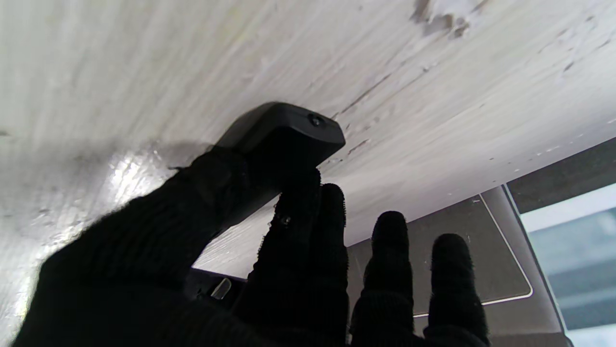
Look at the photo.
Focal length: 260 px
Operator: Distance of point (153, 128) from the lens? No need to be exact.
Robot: 3 in
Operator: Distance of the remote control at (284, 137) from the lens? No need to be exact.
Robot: 4 in
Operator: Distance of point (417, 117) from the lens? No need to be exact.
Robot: 5 in
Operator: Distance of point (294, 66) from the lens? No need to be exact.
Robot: 3 in
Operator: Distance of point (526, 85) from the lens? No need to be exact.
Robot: 5 in
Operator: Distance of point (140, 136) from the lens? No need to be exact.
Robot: 3 in
